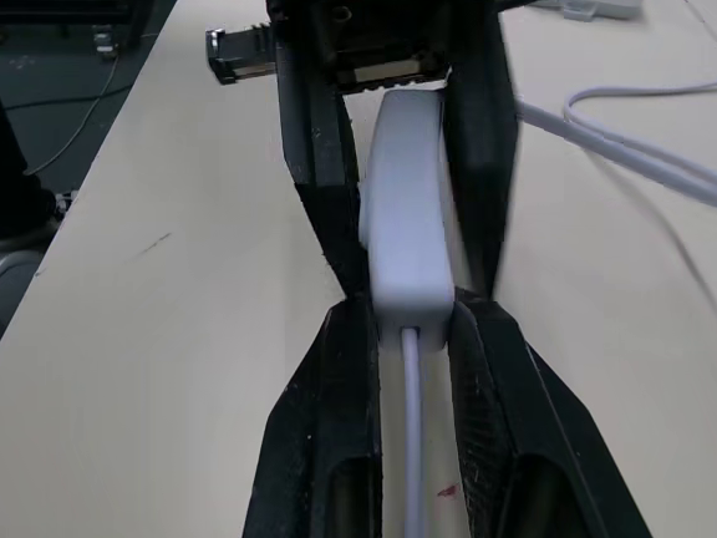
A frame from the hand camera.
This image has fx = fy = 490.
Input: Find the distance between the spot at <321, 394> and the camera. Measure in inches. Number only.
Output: 2.7
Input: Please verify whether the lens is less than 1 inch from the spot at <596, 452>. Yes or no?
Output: no
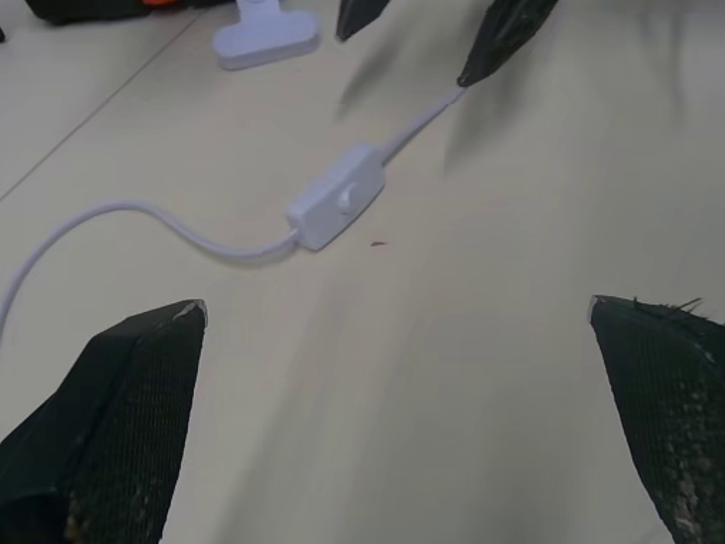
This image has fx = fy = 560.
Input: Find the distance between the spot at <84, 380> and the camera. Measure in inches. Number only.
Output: 2.7
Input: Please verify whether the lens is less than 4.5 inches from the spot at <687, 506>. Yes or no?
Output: yes
